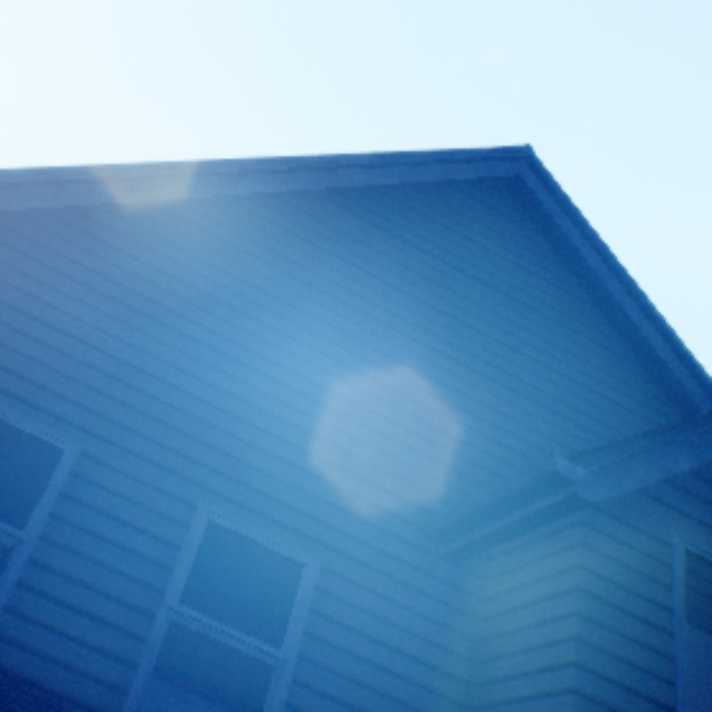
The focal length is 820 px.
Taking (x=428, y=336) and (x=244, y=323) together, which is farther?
(x=428, y=336)

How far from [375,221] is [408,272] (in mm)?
642

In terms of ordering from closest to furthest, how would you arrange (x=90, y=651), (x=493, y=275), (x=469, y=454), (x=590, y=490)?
(x=90, y=651)
(x=590, y=490)
(x=469, y=454)
(x=493, y=275)

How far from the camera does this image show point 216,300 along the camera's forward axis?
707cm

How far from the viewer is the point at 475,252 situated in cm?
894

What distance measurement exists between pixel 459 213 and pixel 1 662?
628cm

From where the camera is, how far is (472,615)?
6924 millimetres

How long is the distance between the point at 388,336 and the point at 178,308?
80.9 inches

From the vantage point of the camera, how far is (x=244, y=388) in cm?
682

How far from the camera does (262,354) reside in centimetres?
706

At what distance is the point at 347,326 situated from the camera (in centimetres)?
764

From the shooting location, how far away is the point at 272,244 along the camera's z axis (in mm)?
7660

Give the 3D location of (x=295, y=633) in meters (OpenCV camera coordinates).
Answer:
(-0.48, 1.96, 6.08)

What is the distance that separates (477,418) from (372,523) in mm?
1627

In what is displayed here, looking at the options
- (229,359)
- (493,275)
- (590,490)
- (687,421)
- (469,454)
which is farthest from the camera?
(493,275)

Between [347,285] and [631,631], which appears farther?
[347,285]

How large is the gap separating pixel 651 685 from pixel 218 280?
440 cm

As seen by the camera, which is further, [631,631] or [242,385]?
[242,385]

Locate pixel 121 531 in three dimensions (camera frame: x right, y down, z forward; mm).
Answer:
(-1699, 1232, 5819)

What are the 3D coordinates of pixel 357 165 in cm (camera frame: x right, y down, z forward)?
(-2, -190, 799)

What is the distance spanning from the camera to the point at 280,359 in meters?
7.12

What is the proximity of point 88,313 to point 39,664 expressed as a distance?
2.61 m

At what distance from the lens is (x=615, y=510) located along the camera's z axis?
656 centimetres
